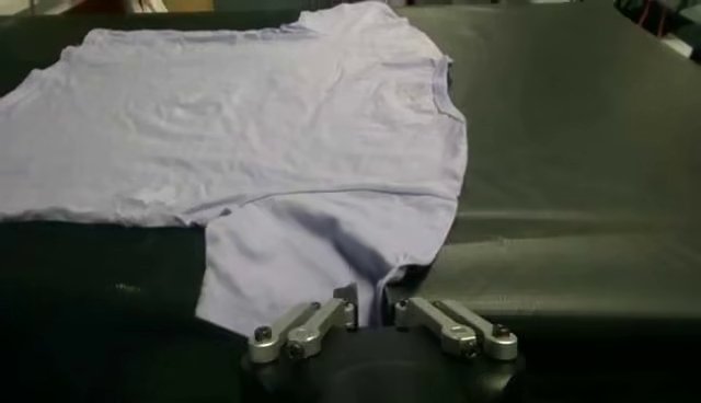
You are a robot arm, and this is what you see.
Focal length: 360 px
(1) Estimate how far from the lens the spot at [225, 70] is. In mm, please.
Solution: approx. 480 millimeters
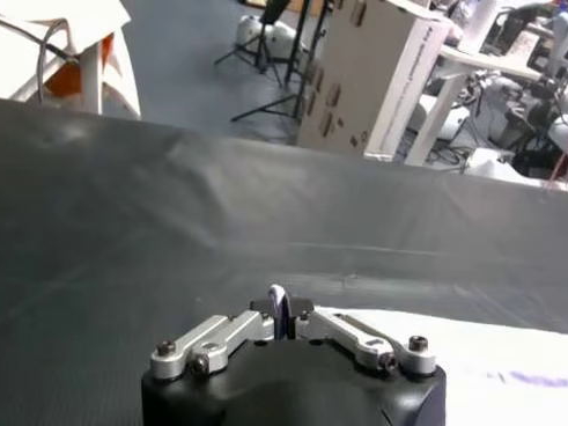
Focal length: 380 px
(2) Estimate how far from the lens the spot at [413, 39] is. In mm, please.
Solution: approx. 1054 millimeters
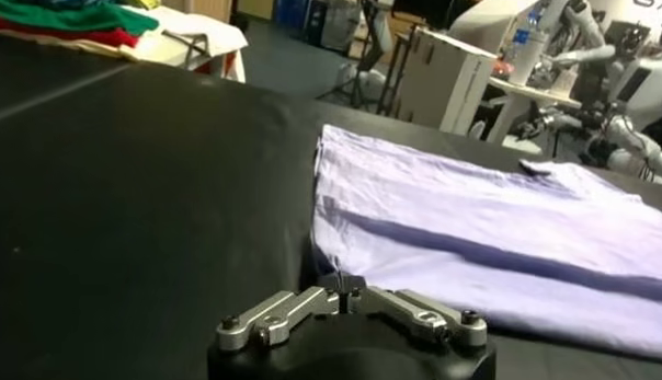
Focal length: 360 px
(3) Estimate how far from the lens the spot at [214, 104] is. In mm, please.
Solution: approx. 485 millimeters
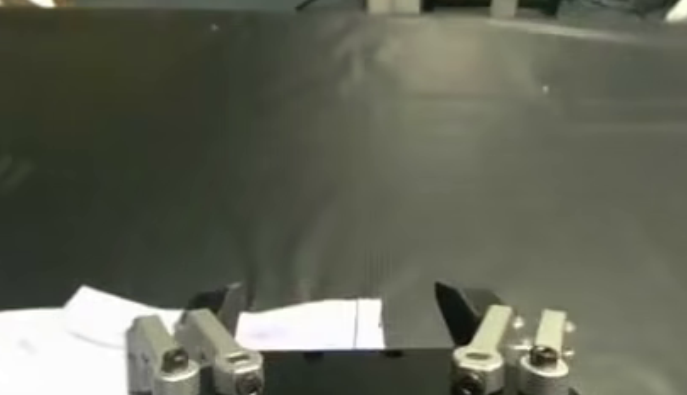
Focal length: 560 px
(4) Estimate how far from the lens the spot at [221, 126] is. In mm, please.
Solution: approx. 384 millimeters
